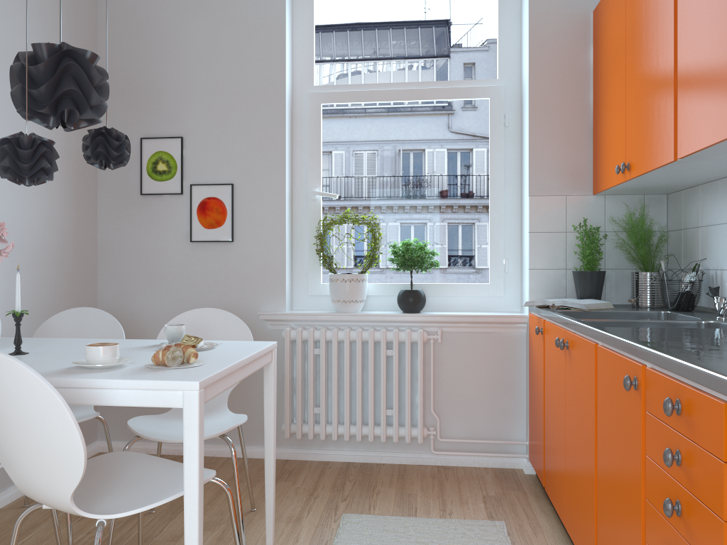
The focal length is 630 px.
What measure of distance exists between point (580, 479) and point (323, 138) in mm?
2257

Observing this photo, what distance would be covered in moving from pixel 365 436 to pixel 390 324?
1.97 feet

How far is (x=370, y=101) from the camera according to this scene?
3.55 m

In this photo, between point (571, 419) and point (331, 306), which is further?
point (331, 306)

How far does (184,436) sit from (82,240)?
86.9 inches

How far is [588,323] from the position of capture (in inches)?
83.4

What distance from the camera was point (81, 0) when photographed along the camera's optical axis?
3.42m

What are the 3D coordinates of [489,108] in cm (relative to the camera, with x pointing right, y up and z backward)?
(80, 87, -347)

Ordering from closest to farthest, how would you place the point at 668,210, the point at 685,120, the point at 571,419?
the point at 685,120 → the point at 571,419 → the point at 668,210

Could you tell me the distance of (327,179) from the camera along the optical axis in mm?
3595

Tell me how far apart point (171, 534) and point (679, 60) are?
2.52 meters

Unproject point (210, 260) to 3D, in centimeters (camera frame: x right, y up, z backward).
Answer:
(-75, 3, -351)

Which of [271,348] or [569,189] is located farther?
[569,189]

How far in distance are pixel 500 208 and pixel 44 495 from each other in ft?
8.70

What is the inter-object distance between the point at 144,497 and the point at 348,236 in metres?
2.15

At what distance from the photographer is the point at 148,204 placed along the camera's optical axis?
140 inches

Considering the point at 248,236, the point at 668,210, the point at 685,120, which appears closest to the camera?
the point at 685,120

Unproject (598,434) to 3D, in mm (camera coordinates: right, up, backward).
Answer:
(772, -514, -1910)

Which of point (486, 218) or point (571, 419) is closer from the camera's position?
point (571, 419)

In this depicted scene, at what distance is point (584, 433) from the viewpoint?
6.82 feet

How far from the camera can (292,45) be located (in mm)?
3633

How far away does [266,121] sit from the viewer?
347 centimetres

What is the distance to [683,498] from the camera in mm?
1284
